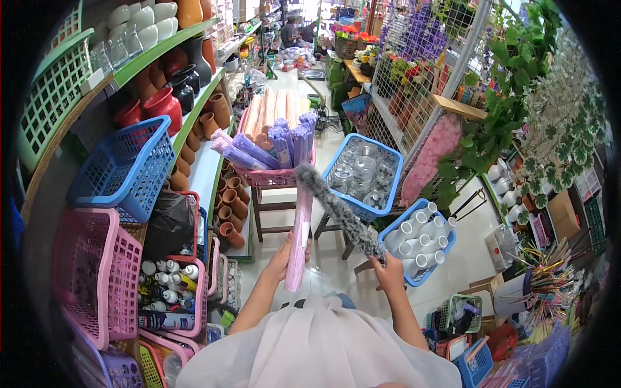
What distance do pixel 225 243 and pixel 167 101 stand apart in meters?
1.00

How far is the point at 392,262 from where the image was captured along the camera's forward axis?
45.1cm

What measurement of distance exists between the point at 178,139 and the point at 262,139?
0.33 metres

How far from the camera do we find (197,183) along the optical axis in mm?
942

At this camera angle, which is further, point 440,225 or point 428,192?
point 428,192

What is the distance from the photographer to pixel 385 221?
1.62m

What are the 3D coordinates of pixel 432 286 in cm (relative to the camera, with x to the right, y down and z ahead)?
(105.6, 84.8, 140.8)

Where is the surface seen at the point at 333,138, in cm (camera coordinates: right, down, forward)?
(20.9, -61.9, 221.0)

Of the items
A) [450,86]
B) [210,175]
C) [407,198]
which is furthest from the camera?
[407,198]

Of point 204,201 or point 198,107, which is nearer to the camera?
point 198,107

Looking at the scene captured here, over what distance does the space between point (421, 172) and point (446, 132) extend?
267 millimetres

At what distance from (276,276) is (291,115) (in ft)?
1.93

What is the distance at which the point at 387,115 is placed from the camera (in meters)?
1.31

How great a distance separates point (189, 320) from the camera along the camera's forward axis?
493 mm

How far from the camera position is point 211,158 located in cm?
102.6

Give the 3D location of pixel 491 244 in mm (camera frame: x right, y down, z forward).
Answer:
(1878, 555, 1419)

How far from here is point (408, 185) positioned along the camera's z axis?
3.362 ft

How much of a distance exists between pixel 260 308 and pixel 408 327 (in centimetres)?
35.0

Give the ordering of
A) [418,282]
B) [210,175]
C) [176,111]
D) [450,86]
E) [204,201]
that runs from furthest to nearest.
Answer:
[210,175]
[204,201]
[418,282]
[450,86]
[176,111]

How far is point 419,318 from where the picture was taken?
1.27 m

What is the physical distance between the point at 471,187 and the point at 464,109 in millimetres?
1959

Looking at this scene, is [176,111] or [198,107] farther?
[198,107]

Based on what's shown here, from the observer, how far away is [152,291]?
466mm
